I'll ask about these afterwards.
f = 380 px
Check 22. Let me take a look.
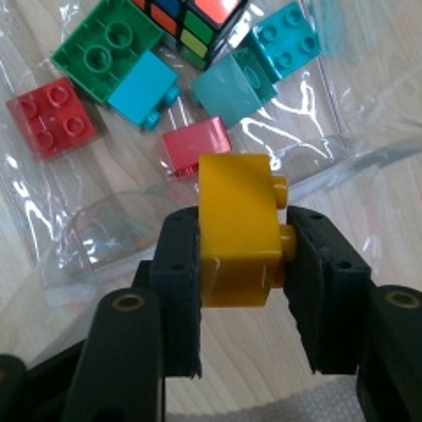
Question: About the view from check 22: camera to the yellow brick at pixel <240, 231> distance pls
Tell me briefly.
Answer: 96 mm or so.

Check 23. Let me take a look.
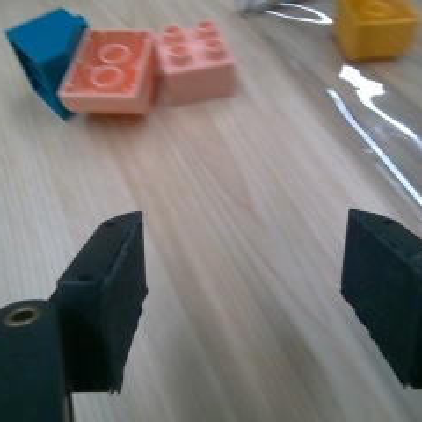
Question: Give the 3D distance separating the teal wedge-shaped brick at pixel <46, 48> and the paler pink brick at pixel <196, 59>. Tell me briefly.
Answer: They're about 63 mm apart.

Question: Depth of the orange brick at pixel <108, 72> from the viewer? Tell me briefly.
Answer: 166 mm from the camera.

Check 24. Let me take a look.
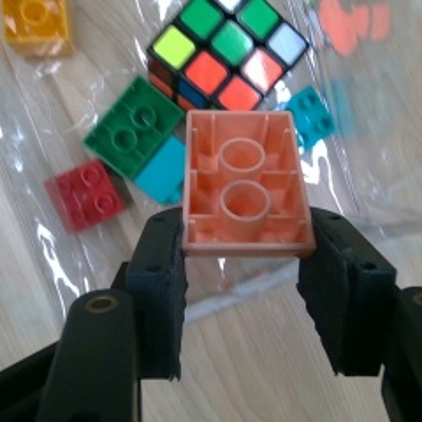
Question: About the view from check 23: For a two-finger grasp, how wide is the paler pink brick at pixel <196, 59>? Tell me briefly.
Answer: 31 mm or so.

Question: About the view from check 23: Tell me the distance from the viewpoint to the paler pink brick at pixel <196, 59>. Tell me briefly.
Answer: Close to 171 mm.

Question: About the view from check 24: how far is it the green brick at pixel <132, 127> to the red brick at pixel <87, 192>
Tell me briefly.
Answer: Around 42 mm, point to point.

